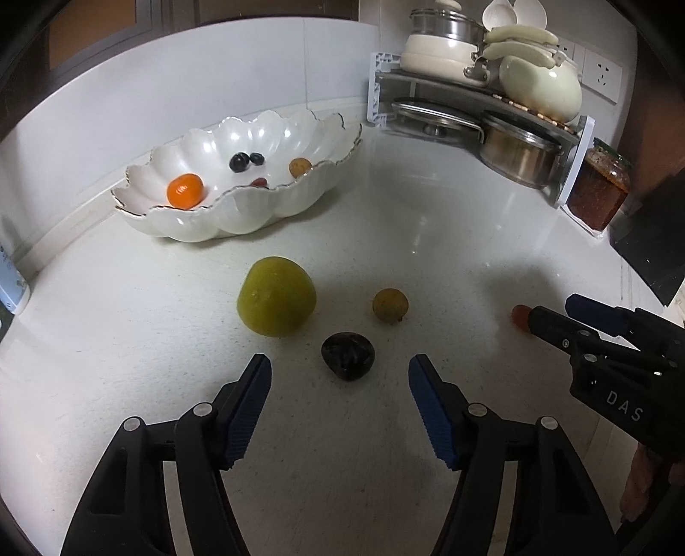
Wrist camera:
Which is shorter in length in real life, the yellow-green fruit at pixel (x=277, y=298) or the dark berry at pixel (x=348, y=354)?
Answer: dark berry
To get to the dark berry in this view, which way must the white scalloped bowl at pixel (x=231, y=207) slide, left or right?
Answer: right
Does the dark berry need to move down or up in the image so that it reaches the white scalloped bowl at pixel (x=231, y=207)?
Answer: up
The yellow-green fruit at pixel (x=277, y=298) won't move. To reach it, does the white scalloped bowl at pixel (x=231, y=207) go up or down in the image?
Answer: down
